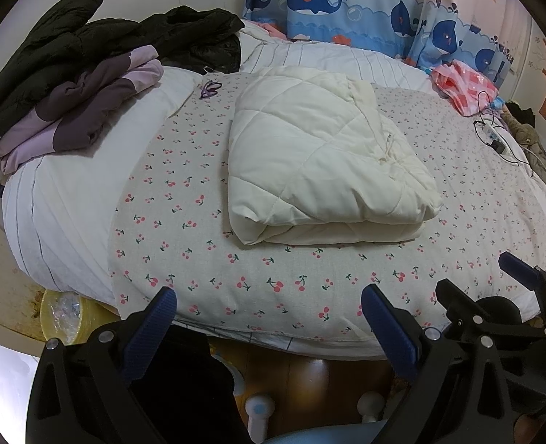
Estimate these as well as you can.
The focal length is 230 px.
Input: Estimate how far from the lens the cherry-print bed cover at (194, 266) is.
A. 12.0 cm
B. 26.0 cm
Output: B
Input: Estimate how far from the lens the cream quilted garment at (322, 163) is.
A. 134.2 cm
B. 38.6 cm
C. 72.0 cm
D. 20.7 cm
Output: D
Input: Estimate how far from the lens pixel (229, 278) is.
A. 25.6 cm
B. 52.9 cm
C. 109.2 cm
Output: A
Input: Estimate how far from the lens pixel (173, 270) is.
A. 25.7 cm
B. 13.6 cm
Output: A
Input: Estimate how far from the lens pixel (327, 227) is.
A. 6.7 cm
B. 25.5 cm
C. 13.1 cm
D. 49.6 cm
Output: B
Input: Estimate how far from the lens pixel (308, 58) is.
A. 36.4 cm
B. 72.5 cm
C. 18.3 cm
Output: B
